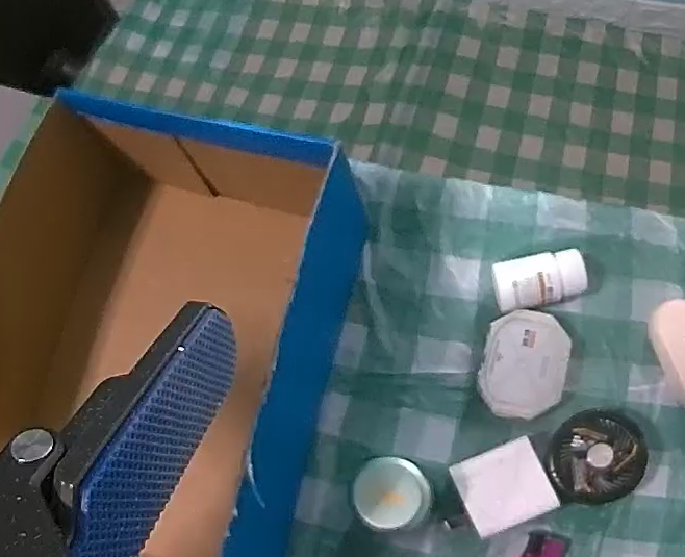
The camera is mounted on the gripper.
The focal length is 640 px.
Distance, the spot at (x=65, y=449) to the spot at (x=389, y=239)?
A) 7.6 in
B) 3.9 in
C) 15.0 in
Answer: C
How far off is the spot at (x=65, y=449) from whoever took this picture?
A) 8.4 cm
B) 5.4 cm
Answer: A
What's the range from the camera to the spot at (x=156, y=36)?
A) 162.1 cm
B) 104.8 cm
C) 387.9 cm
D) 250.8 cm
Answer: B
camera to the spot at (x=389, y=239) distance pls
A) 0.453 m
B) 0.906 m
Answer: A
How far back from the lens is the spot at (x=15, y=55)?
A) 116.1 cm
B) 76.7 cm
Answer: A
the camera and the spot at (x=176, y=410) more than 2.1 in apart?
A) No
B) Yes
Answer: B
